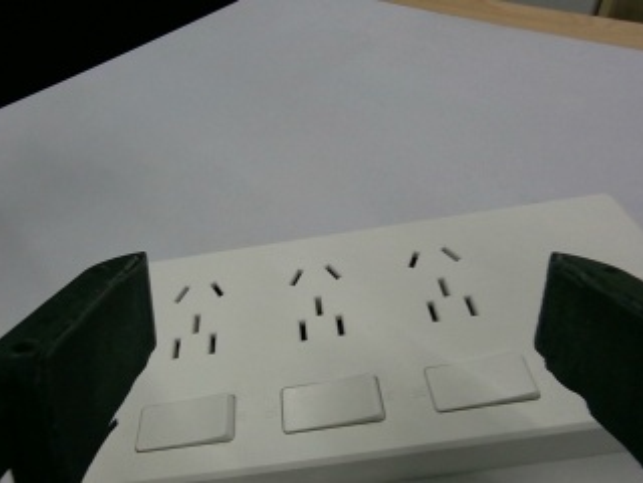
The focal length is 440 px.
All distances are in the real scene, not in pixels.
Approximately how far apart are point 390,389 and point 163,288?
3.62 inches

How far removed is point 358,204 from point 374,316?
0.086 meters

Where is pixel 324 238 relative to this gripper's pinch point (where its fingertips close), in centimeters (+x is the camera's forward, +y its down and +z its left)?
(6.2, -0.8, 0.3)

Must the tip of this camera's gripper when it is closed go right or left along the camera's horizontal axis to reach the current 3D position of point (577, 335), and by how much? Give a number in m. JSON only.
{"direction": "right", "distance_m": 0.043}

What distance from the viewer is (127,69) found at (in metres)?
0.366

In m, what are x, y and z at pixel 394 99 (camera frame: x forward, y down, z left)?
(0.286, -0.092, -0.048)

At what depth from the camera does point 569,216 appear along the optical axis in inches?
6.64

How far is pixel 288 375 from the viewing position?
0.136 metres

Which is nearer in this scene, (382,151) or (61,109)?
(382,151)

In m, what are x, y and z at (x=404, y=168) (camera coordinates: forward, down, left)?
(0.237, -0.040, -0.045)

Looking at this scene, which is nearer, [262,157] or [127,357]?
[127,357]

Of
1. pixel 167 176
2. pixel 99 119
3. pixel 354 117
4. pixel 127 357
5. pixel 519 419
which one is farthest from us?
pixel 99 119

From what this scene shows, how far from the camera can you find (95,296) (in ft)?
0.235

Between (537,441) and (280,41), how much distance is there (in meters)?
0.349

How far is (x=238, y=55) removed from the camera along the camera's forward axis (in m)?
0.361

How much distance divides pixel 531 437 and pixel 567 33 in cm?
35.6

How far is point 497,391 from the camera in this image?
126 mm

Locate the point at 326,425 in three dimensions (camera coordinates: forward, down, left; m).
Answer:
(0.124, 0.052, -0.001)

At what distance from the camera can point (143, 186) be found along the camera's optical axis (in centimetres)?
25.2

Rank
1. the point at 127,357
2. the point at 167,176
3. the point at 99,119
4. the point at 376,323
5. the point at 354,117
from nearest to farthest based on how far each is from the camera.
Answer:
1. the point at 127,357
2. the point at 376,323
3. the point at 167,176
4. the point at 354,117
5. the point at 99,119

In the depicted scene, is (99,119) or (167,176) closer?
(167,176)

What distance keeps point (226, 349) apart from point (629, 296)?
0.368 feet

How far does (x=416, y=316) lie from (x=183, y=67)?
12.09 inches

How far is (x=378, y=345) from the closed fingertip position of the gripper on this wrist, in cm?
4.0

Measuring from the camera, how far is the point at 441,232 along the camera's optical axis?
0.170 meters

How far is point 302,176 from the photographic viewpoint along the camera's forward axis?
24.3 cm

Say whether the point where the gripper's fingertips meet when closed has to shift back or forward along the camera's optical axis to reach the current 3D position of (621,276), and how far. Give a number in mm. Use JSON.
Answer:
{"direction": "back", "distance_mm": 33}
